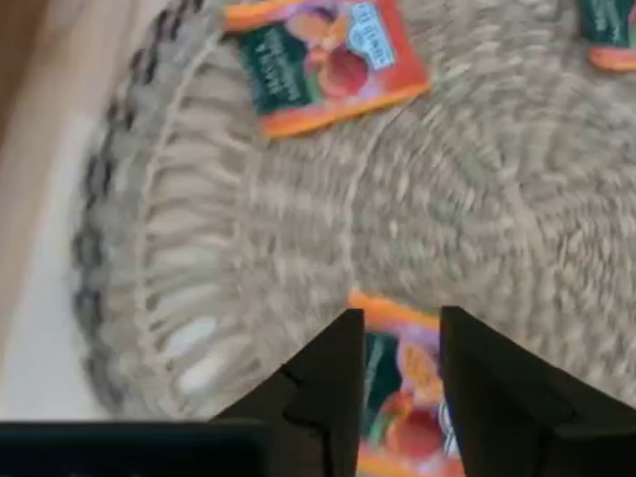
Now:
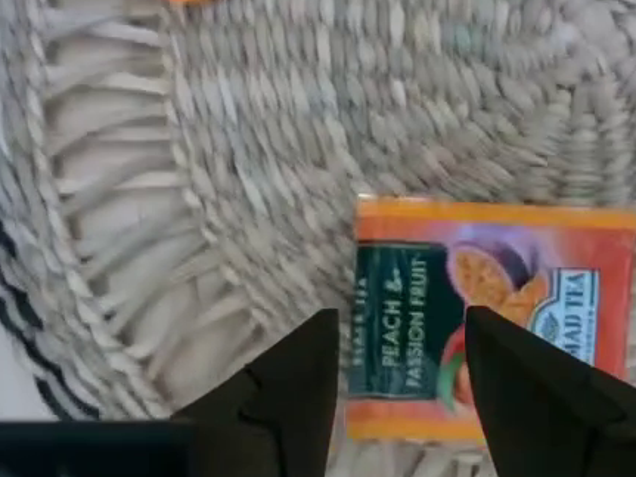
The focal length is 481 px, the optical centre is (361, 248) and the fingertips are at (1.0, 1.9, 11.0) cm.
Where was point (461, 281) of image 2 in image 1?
[403, 365]
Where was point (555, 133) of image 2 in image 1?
[486, 282]
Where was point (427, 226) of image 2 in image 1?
[390, 321]
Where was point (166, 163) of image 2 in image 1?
[226, 232]
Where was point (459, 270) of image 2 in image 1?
[404, 358]
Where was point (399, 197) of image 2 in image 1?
[376, 296]
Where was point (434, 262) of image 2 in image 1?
[388, 347]
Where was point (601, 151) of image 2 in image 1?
[512, 302]
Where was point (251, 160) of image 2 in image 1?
[284, 247]
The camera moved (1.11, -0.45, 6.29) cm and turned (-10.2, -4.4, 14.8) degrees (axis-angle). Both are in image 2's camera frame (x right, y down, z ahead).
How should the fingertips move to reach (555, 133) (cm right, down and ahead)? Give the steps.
Match in image 1: (486, 282)
Lens distortion: small
Corrected for the turn = (486, 282) rotated by (10.2, 4.4, -14.8) degrees = (521, 158)
Parallax in x = 521 - 555 = -34 px
Pixels from centre = 521 - 361 = 160 px
Depth = (focal length · move right - pixels from centre · move ahead) / parallax = (481 · 1.11 - 160 · 6.29) / (-34) = (533.91 - 1006.4) / (-34) = -472.49 / (-34) = 13.9 cm
Right of the camera = (x - centre x) · depth / focal length = (555 - 361) · 13.9 / 481 = 5.6 cm
Down from the camera = (y - centre y) · depth / focal length = (133 - 248) · 13.9 / 481 = -3.3 cm
From the fingertips = (right, down, depth) - fingertips = (5.6, -3.3, 13.9) - (1.0, 1.9, 11.0) = (4.6, -5.2, 2.9) cm
Between the fingers? no
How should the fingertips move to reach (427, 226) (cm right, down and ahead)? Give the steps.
Match in image 1: (390, 321)
Lens distortion: small
Corrected for the turn = (390, 321) rotated by (10.2, 4.4, -14.8) degrees = (433, 221)
Parallax in x = 433 - 427 = 6 px, too small to triangulate
Estimated depth ≈ 13.0 cm
Right of the camera = (x - centre x) · depth / focal length = (427 - 361) · 13.0 / 481 = 1.8 cm
Down from the camera = (y - centre y) · depth / focal length = (226 - 248) · 13.0 / 481 = -0.6 cm
From the fingertips = (right, down, depth) - fingertips = (1.8, -0.6, 13.0) - (1.0, 1.9, 11.0) = (0.8, -2.5, 2.0) cm
Between the fingers? no
